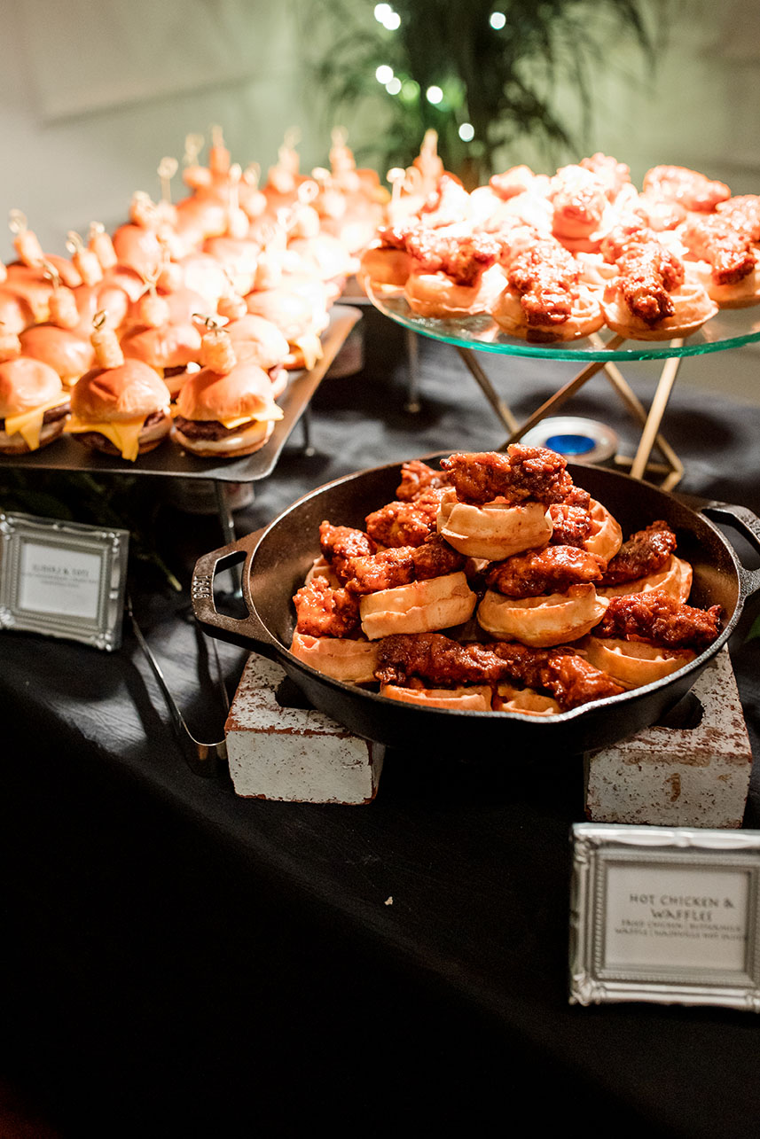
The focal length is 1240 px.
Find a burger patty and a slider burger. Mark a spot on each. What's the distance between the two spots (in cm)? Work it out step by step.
Burger patty: at (106, 442), depth ≈ 85.8 cm
Slider burger: at (119, 402), depth ≈ 84.1 cm
Gap in the image plane ≈ 2.8 cm
Depth gap = 85.8 - 84.1 = 1.7 cm
Total distance = √(gap in the image plane² + depth gap²) = √(2.8² + 1.7²) = 3.3 cm
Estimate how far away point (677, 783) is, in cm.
66.5
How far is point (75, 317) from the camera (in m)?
0.95
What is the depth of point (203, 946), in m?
0.74
